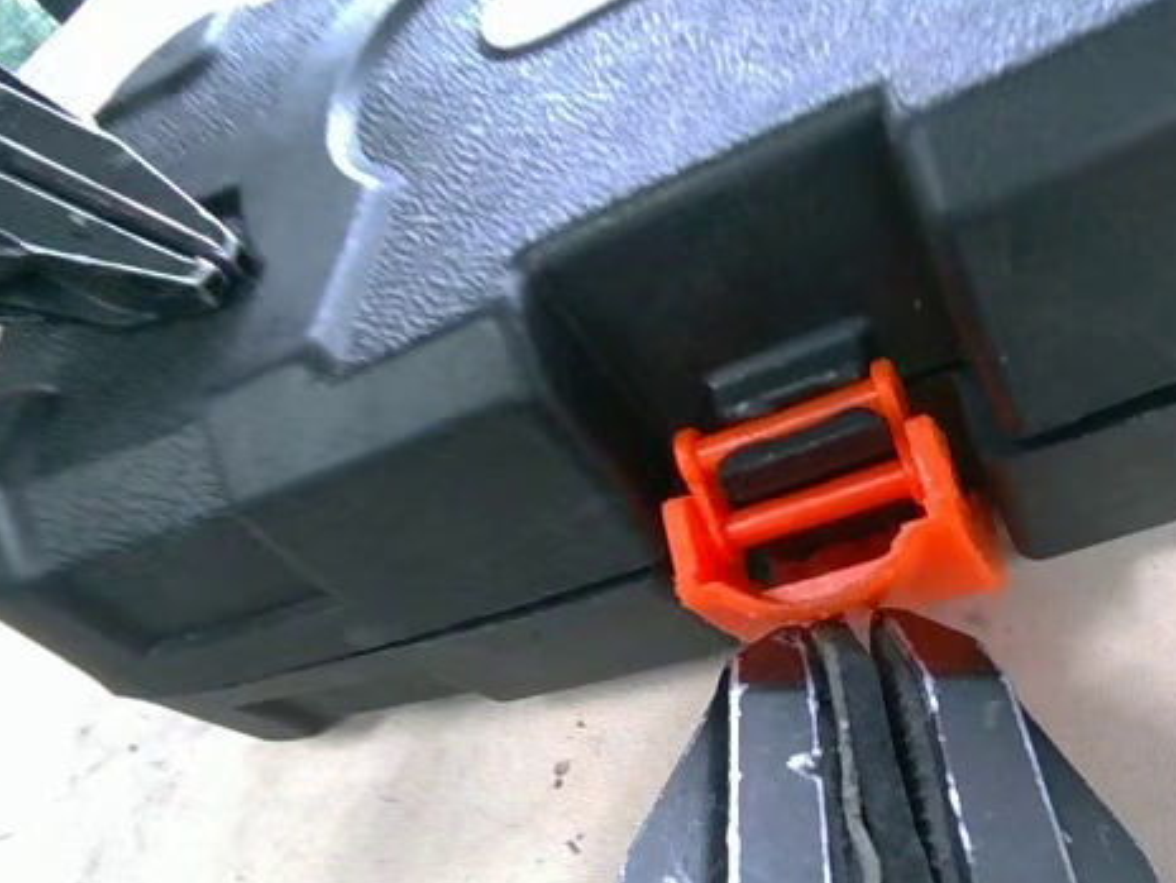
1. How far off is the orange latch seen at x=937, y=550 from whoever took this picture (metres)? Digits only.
0.096
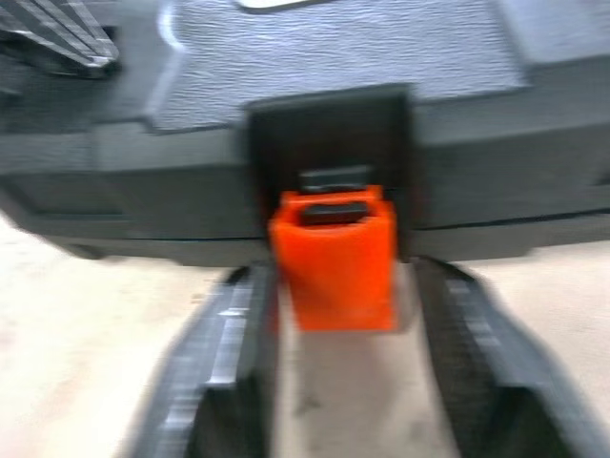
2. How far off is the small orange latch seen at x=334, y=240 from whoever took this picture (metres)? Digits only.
0.079
